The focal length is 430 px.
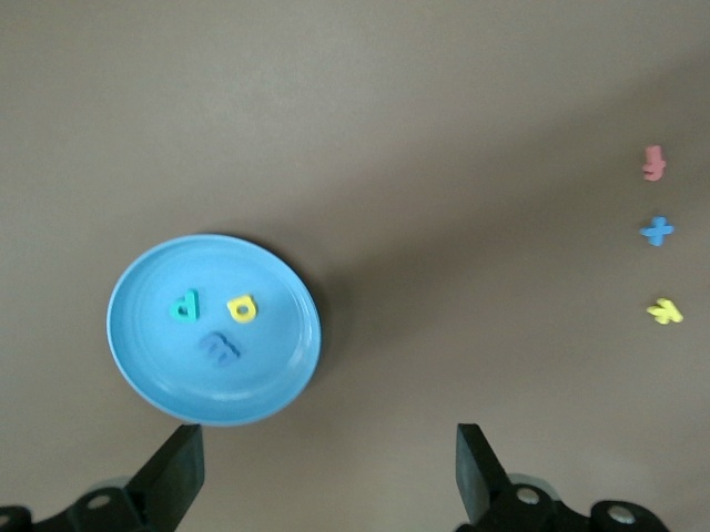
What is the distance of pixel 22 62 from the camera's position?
1.143 feet

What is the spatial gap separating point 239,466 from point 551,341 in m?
0.37

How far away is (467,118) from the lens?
0.39m

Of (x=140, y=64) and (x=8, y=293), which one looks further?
(x=8, y=293)

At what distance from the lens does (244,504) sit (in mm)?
496

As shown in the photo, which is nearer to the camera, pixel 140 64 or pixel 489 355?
pixel 140 64

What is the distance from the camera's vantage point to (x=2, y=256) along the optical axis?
392mm

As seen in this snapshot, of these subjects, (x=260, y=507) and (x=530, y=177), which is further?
(x=260, y=507)

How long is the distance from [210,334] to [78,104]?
9.09 inches

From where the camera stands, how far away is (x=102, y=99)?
361 millimetres

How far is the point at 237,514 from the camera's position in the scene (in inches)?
19.65

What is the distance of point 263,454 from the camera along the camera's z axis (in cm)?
47.8

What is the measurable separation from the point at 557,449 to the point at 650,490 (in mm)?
152

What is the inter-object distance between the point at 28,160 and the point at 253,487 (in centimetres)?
40.1

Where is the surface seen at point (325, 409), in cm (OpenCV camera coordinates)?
(-3.6, 15.1, 46.7)

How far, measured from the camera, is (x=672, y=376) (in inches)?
19.32

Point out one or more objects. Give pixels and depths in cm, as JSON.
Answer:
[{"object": "blue plate", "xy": [151, 355], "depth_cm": 41.9}]

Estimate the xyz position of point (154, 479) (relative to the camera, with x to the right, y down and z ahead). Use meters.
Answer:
(-0.055, 0.056, 0.114)
